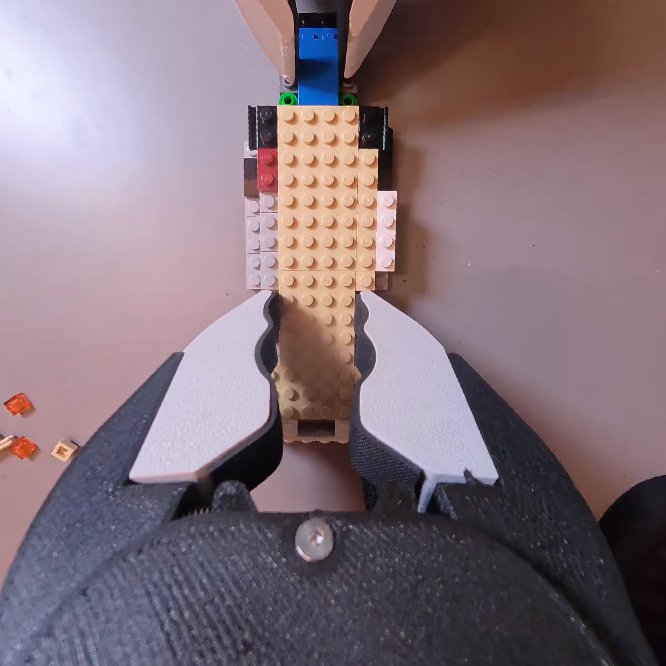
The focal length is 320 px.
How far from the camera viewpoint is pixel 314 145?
0.12 meters

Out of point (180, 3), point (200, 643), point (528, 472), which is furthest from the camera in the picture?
point (180, 3)

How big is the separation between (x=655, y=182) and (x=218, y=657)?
0.739 feet

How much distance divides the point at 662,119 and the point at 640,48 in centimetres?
3.2

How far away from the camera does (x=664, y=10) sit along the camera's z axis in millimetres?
142

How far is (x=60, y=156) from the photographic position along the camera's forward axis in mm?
137

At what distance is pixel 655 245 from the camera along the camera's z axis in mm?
158

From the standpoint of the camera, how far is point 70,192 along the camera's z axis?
0.14 m

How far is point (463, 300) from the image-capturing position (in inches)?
6.21

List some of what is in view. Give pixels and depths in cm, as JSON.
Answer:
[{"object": "long brick model", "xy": [321, 200], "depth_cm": 12.8}]

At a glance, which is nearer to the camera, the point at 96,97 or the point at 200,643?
the point at 200,643

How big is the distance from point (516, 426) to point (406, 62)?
15.5 centimetres

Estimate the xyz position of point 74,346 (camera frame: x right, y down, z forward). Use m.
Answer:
(-0.126, 0.006, 0.151)

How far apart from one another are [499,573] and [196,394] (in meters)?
0.07

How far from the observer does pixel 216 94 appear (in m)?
0.14

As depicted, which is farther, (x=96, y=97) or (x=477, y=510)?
(x=96, y=97)

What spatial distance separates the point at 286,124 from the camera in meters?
0.12

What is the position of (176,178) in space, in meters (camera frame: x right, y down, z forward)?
(-0.072, -0.072, 0.142)
